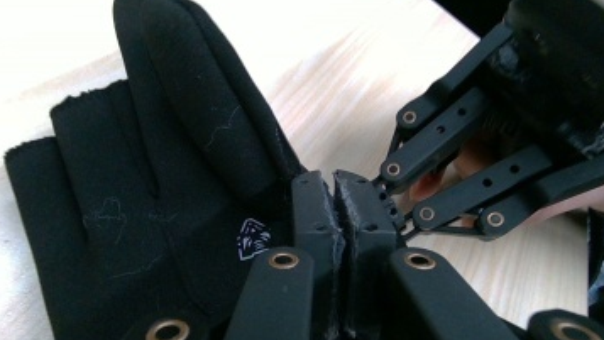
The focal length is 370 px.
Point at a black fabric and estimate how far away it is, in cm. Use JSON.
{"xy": [153, 193], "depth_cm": 13.1}
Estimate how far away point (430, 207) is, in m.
0.13
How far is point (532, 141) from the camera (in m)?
0.13
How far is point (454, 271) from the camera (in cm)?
6.8
